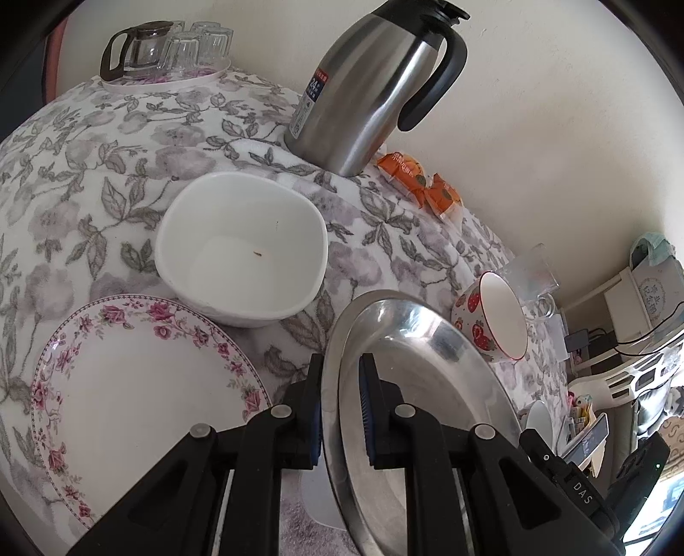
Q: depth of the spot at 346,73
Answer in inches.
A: Somewhere near 8.1in.
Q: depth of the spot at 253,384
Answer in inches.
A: Somewhere near 6.0in.
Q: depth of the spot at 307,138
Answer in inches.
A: Somewhere near 11.0in.
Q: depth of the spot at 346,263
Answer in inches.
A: Somewhere near 10.3in.
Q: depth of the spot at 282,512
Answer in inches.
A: Somewhere near 5.4in.
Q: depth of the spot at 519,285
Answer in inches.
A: Somewhere near 13.4in.
